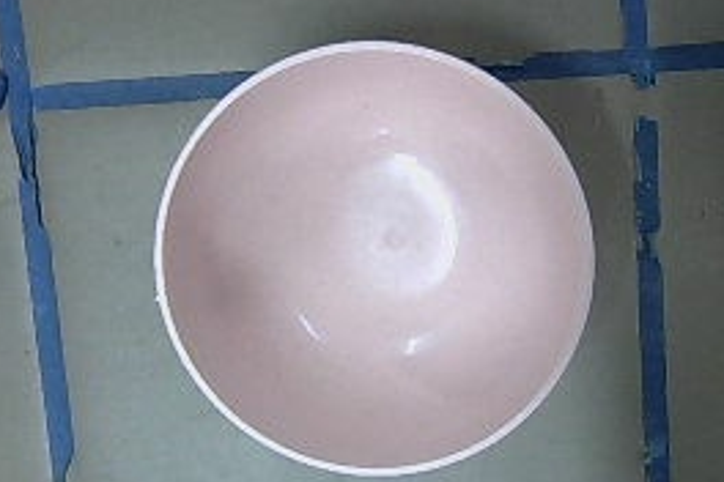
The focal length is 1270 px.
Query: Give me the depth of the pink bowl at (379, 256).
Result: 49.0 cm
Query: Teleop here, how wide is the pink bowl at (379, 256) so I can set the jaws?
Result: 15.1 cm
